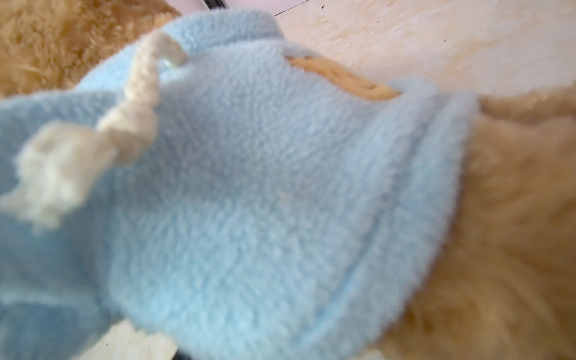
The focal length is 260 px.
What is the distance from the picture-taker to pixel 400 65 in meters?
0.275

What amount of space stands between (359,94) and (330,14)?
1.458 ft

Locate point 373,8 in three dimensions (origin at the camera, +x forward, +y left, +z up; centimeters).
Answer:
(37.5, -11.1, 21.6)

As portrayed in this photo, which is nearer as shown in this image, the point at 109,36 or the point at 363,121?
the point at 363,121

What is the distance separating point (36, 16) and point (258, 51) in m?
0.114

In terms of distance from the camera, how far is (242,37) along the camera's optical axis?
0.242 ft

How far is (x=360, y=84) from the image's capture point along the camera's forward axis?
0.069m

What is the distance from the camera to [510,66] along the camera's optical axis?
21.3cm

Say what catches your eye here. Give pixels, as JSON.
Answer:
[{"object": "cream string", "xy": [135, 90]}]

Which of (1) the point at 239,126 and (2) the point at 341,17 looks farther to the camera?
(2) the point at 341,17

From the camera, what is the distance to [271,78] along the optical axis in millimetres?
65

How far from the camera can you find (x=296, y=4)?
610mm

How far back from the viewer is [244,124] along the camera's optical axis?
59 millimetres

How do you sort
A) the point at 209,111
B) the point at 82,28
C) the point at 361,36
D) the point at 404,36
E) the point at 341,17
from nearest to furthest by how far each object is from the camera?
the point at 209,111 < the point at 82,28 < the point at 404,36 < the point at 361,36 < the point at 341,17

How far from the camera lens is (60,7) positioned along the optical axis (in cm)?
10.1

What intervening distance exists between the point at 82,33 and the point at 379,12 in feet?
1.173

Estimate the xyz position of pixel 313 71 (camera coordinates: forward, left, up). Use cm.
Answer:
(6.9, -0.6, 2.6)

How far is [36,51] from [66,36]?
0.60 inches
